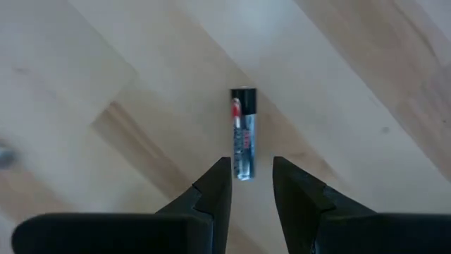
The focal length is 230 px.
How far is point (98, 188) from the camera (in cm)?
14.3
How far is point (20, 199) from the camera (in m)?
0.148
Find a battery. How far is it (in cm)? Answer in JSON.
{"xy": [243, 94], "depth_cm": 11.9}
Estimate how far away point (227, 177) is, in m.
0.085
